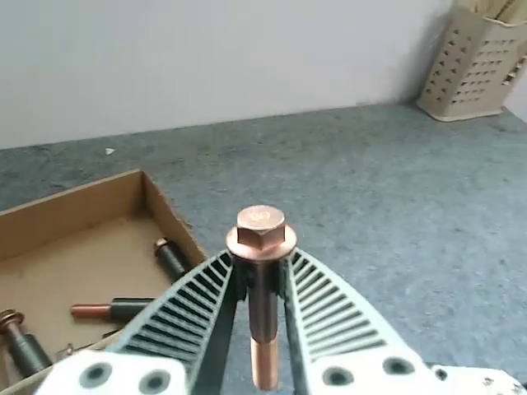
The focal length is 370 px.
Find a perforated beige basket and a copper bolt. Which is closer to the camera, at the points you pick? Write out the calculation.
Perforated beige basket: at (482, 58), depth ~ 55.4 cm
Copper bolt: at (262, 237), depth ~ 10.6 cm
Compare the depths: 10.6 < 55.4
Answer: copper bolt
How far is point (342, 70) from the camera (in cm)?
55.7
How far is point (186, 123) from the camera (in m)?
0.507
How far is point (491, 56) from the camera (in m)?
0.560
